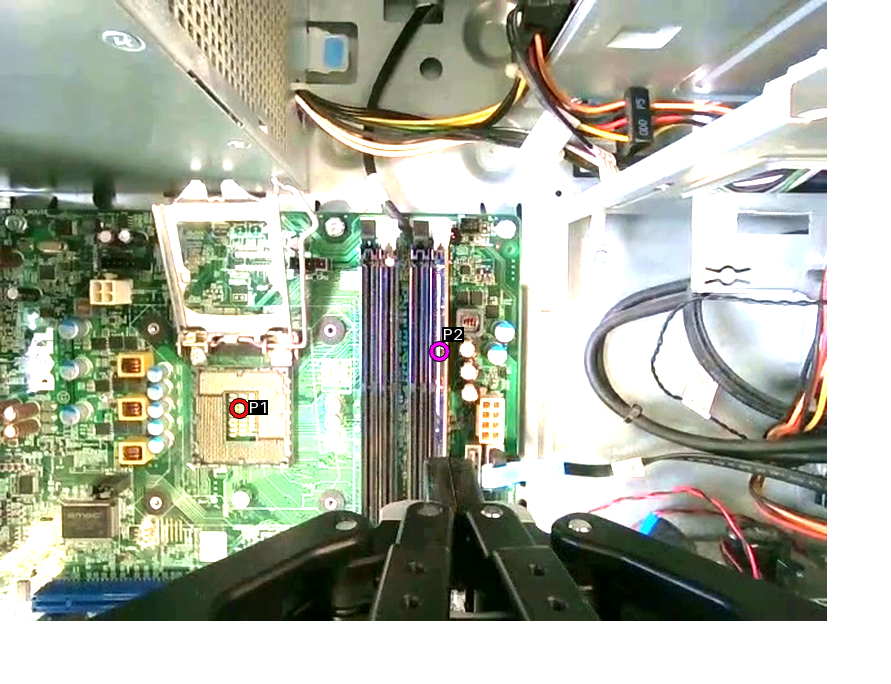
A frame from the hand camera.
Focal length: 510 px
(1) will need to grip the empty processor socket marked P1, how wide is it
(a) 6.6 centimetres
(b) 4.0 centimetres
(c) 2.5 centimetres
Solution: b
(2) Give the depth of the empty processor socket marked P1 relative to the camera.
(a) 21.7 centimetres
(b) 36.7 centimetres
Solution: a
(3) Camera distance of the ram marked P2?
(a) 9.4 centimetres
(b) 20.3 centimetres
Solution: b
